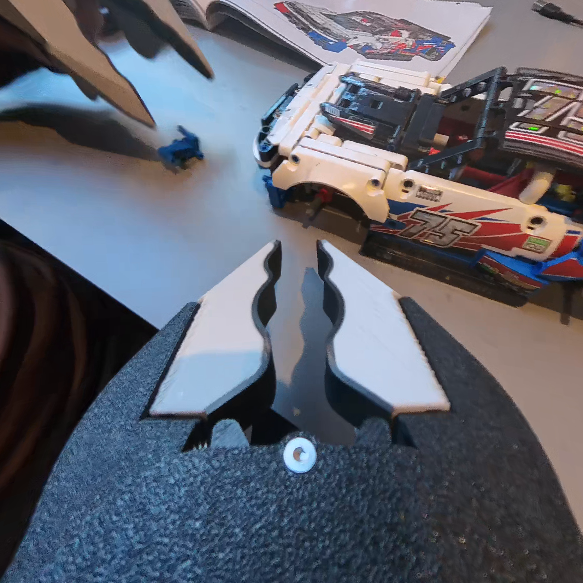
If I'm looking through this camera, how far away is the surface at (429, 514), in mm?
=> Roughly 46 mm.
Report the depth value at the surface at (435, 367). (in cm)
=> Estimated at 7.3 cm.
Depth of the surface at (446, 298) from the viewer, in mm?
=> The camera is 169 mm from the surface at (446, 298).
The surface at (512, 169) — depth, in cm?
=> Its depth is about 14.2 cm.
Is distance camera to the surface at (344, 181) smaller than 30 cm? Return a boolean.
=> true
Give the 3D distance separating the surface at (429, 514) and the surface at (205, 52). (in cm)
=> approx 40.1 cm
